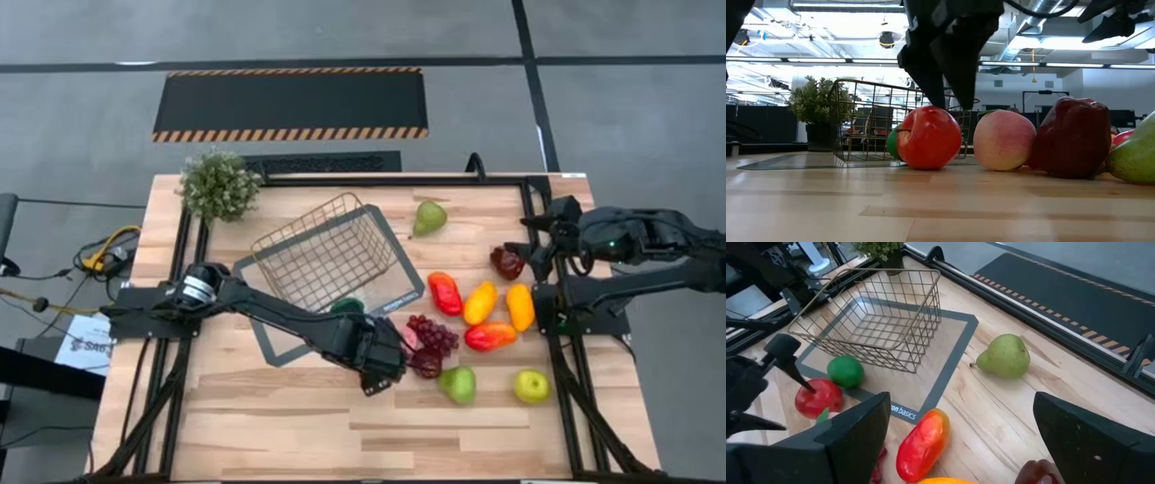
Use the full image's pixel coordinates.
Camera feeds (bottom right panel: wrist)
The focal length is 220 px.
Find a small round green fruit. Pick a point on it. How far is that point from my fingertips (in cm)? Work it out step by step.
Where the fingertips would meet: at (964, 402), depth ≈ 10.9 cm
Small round green fruit: at (846, 371), depth ≈ 43.4 cm
Forward = object depth - fingertip depth = 43.4 - 10.9 = 32.5 cm
Right of the fingertips ≈ -20.3 cm
Down from the fingertips ≈ -0.5 cm
Total distance = √(forward² + right² + down²) = √(32.5² + (-20.3)² + (-0.5)²) = 38.3 cm
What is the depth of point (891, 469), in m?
0.363
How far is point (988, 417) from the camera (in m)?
0.381
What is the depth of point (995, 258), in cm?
216.5
